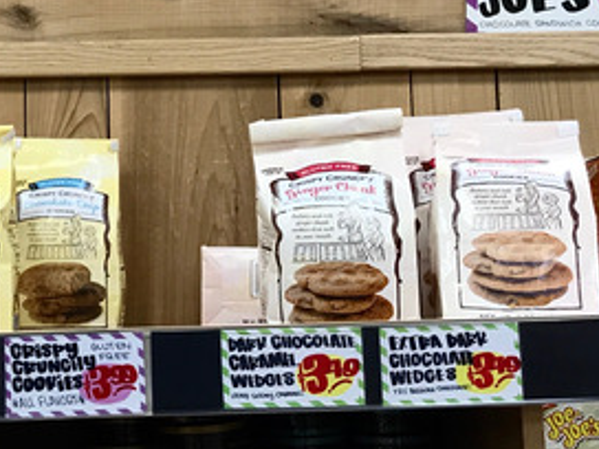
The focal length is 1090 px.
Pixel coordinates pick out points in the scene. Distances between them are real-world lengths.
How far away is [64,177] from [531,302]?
0.66 metres

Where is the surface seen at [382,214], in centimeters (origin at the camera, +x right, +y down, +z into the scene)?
(10, -1, 141)

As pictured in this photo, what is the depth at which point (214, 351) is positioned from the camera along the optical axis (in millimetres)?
1117

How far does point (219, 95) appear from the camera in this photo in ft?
5.87

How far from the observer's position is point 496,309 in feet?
4.40

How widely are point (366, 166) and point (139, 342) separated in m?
0.46

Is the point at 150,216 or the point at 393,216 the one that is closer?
the point at 393,216

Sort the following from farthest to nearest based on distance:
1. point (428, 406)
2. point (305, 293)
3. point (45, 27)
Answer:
point (45, 27), point (305, 293), point (428, 406)

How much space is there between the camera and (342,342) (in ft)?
3.75

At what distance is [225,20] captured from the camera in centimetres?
182

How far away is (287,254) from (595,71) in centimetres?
78

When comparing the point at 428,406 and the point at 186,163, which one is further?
the point at 186,163

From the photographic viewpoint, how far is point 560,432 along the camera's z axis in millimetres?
1639

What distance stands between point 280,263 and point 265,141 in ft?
0.65

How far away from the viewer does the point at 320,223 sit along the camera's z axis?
1.39 m

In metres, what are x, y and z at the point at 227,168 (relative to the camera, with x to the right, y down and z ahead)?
(-0.12, -0.09, 1.79)

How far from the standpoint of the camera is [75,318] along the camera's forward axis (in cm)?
146

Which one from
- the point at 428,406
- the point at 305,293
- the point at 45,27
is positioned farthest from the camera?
the point at 45,27

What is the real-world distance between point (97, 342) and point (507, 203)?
568 millimetres

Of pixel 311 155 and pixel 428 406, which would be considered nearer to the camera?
pixel 428 406

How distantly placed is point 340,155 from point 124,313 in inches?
18.6

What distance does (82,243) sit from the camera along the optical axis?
149 centimetres

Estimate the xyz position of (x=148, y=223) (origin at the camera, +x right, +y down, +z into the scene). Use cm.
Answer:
(-25, 0, 176)
